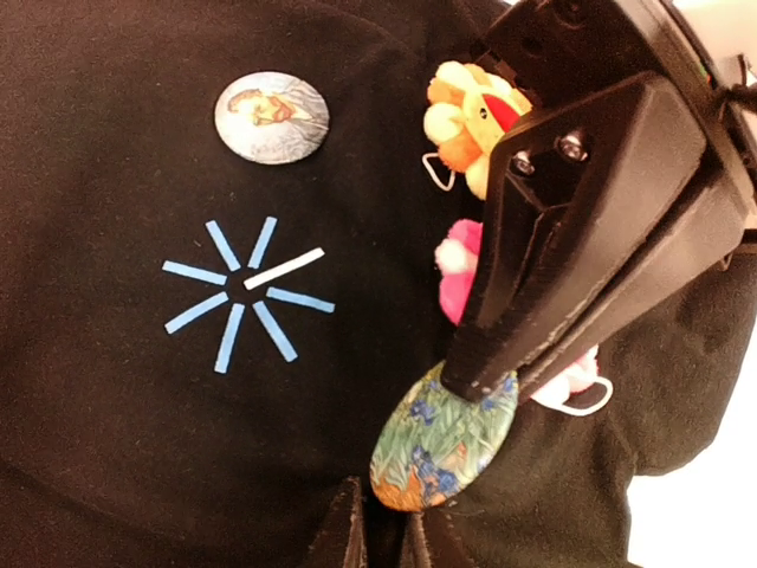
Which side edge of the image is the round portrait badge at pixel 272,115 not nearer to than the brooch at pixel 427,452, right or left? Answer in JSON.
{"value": "right"}
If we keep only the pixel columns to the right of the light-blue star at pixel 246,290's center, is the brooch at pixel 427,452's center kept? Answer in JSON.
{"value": "yes"}
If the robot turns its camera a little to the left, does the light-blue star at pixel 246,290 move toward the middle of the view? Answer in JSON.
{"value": "yes"}
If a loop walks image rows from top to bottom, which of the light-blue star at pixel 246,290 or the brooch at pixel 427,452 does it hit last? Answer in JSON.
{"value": "the brooch"}
